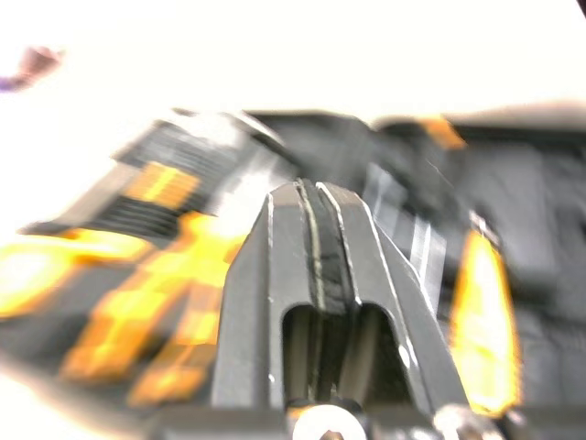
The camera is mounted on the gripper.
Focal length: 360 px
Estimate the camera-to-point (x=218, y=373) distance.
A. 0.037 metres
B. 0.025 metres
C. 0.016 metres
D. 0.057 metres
D
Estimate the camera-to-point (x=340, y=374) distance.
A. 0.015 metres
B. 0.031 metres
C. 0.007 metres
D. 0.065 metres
D
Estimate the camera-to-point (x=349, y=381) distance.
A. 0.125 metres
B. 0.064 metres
B
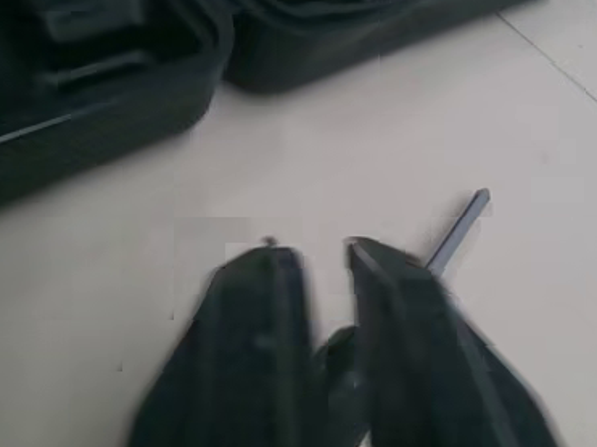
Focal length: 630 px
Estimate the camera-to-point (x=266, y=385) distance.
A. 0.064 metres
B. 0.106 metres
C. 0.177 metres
A
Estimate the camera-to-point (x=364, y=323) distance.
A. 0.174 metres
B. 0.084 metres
B
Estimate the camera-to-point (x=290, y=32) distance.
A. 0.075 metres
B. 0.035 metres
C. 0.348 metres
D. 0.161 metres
D
